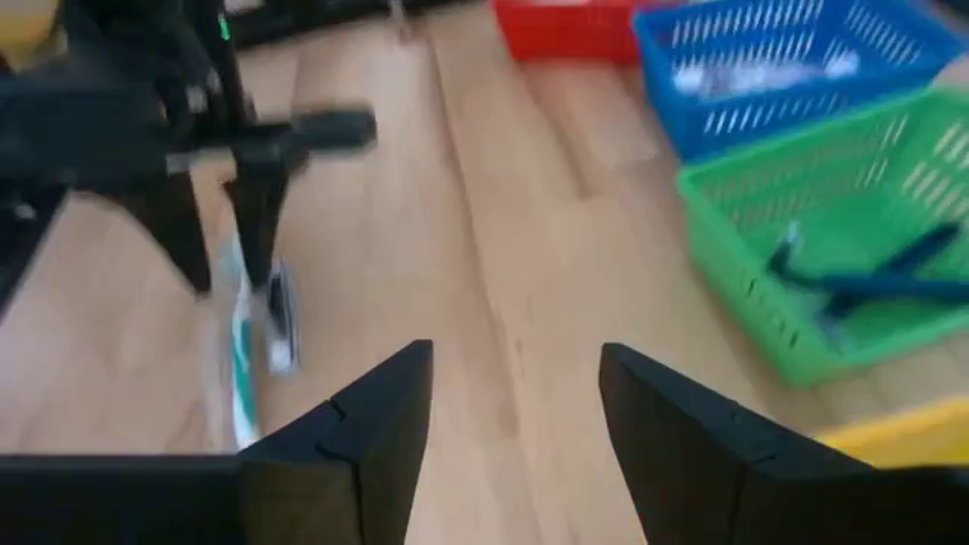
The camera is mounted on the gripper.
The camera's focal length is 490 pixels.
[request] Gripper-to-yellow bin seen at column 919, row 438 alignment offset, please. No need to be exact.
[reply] Centering the claw on the yellow bin seen at column 919, row 438 means moving it 13 cm to the right and 5 cm down.
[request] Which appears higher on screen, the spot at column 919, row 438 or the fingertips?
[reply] In the photo, the fingertips appear higher than the spot at column 919, row 438.
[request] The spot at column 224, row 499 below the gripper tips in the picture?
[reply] Yes.
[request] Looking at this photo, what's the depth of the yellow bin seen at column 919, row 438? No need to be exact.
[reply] Seen from the camera, the yellow bin seen at column 919, row 438 lies at a depth of 16 cm.
